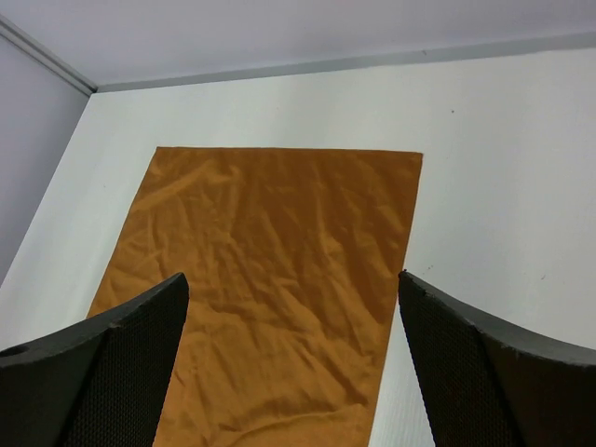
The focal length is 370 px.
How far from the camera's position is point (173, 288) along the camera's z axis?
0.409ft

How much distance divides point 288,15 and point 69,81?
637mm

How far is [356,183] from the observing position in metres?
0.468

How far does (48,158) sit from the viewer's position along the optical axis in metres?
0.854

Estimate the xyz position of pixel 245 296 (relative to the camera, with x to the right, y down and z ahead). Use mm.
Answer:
(-67, 95, 481)

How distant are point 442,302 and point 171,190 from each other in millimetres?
577

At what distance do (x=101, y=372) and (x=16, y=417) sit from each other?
23 millimetres

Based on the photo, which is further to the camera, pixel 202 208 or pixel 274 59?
pixel 274 59

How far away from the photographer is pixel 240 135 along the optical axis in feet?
1.941

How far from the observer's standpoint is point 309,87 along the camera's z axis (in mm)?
564

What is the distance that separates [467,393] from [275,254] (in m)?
0.403

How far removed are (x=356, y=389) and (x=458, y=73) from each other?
15.90 inches

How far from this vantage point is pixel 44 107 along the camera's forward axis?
0.835m

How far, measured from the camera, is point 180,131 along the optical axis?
662 mm

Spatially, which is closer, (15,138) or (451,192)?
(451,192)

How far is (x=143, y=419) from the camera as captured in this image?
100 millimetres

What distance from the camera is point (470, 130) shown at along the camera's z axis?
1.409ft

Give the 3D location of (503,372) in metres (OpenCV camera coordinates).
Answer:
(0.042, 0.030, 0.073)

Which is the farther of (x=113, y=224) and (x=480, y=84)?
(x=113, y=224)

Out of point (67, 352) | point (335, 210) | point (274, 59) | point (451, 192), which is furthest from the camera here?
point (274, 59)

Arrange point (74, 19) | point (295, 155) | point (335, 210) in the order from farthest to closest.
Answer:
point (74, 19), point (295, 155), point (335, 210)

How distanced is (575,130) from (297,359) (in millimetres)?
392

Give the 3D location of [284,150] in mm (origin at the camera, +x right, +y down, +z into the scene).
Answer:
(-17, -109, 538)
